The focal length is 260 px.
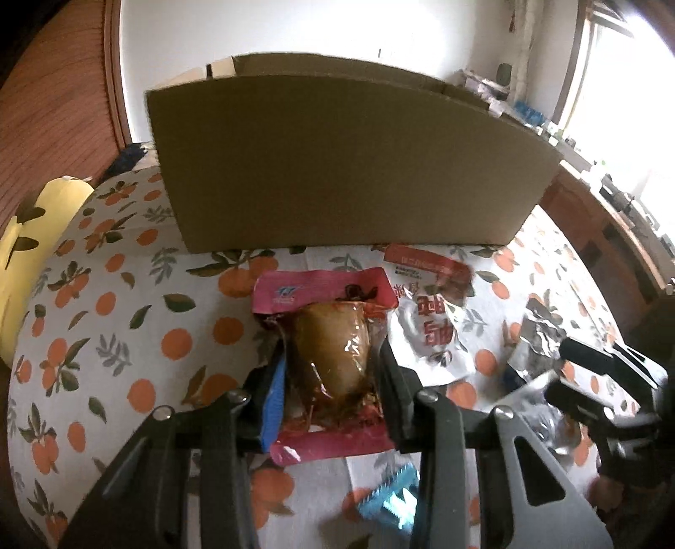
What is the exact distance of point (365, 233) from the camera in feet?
0.622

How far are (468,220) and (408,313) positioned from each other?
10.8 cm

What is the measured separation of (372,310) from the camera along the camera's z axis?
0.410 ft

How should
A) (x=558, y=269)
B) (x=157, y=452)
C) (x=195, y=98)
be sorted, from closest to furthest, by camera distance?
(x=157, y=452)
(x=195, y=98)
(x=558, y=269)

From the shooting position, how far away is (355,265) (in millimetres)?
187

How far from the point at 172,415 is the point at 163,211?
0.208 meters

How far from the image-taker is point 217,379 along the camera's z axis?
123 millimetres

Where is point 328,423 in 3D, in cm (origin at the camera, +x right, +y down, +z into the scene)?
(-0.3, 6.0, 9.6)

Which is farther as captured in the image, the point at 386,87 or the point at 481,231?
the point at 481,231

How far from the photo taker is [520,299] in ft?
0.624

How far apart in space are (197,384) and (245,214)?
107 mm

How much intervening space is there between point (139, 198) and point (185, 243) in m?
0.131

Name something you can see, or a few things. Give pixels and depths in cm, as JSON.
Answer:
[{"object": "pink-edged snack pouch", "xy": [327, 359], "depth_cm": 9.9}]

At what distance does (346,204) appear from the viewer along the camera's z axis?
163mm

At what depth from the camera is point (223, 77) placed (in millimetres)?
83

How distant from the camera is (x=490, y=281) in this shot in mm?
199

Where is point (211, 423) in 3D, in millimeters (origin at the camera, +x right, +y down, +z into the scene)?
(-36, 42, 61)

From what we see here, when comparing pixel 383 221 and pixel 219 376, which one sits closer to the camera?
pixel 219 376
